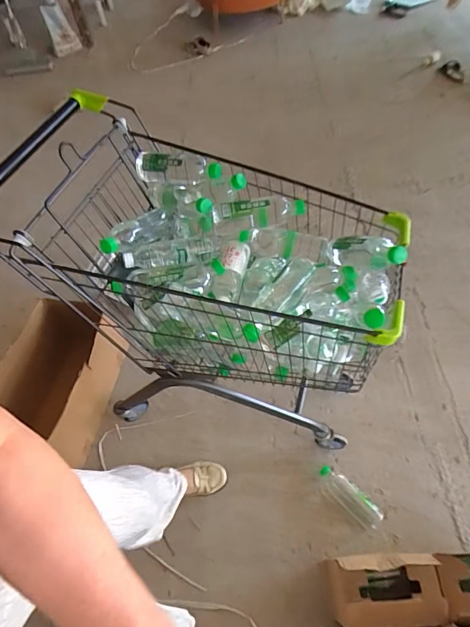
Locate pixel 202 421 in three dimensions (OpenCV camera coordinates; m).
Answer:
(-0.111, 0.369, 1.294)

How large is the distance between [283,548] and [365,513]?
25.1 cm

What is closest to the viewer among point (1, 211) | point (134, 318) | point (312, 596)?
point (134, 318)

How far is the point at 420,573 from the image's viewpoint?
2.795 ft

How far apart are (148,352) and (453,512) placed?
3.232 feet

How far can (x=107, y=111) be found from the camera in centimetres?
86.3

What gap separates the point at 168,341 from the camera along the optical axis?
2.687 ft

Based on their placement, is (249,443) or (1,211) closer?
(249,443)

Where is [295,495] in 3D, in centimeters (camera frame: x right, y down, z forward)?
(18.4, 55.2, 115.4)

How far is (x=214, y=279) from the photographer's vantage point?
0.789 meters

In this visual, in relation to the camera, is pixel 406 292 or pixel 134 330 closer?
pixel 134 330

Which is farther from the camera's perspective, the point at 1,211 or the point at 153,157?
the point at 1,211

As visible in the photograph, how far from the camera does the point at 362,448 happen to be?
1.224m

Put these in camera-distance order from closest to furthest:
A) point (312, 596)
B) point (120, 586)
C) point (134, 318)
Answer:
point (120, 586) → point (134, 318) → point (312, 596)

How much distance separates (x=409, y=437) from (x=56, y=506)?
3.918 ft

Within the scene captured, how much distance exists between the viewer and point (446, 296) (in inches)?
60.39

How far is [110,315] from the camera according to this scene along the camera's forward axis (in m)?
0.760

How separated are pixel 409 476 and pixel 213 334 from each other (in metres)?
0.823

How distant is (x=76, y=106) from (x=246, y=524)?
1176 mm

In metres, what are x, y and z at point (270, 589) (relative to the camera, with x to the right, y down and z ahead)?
(0.097, 0.751, 1.036)

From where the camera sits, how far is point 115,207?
0.841 meters

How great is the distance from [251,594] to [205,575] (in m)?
0.137

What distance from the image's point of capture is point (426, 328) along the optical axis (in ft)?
4.789
